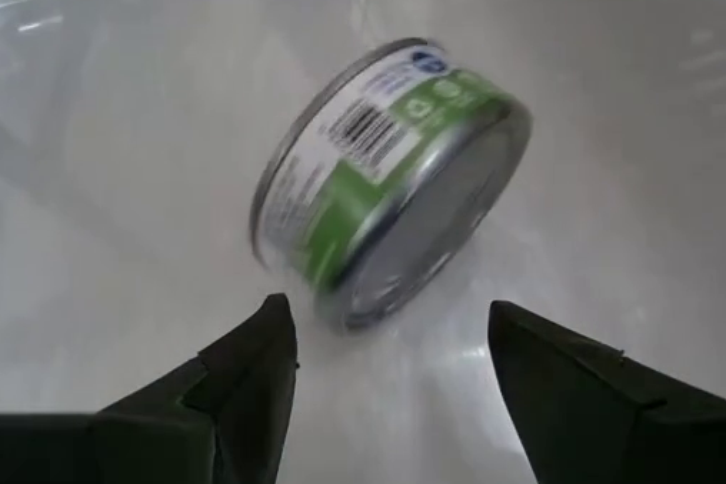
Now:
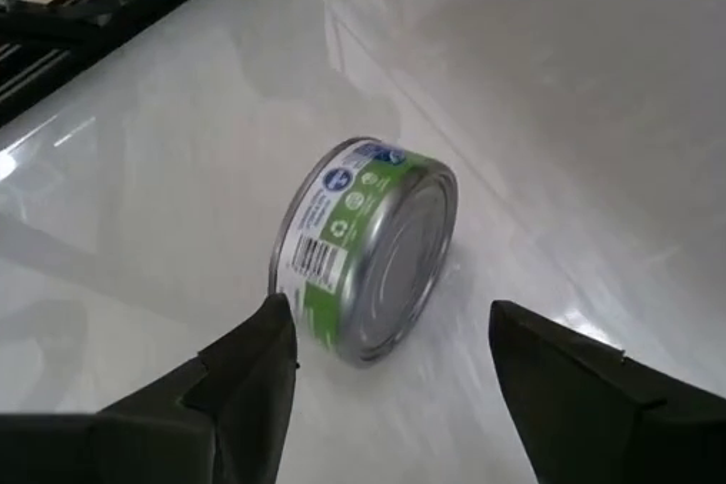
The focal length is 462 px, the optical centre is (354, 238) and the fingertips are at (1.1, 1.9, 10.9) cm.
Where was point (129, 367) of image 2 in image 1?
[27, 282]
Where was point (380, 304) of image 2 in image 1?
[385, 267]
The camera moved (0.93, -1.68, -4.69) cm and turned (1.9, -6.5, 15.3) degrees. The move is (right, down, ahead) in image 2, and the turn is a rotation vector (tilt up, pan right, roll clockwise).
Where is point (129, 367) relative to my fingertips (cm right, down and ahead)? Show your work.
In image 1: (27, 282)
Lens distortion: small
Corrected for the turn = (27, 282) rotated by (-1.9, 6.5, -15.3) degrees = (121, 367)
Parallax in x = 121 - 129 = -8 px, too small to triangulate
Depth ≈ 24.8 cm
Right of the camera = (x - centre x) * depth / focal length = (129 - 354) * 24.8 / 462 = -12.1 cm
Down from the camera = (y - centre y) * depth / focal length = (367 - 238) * 24.8 / 462 = 6.9 cm
Offset = (right, down, depth) - fingertips = (-12.1, 6.9, 24.8) - (1.1, 1.9, 10.9) = (-13.2, 5.0, 13.9) cm
Would the fingertips close on that exact spot? no
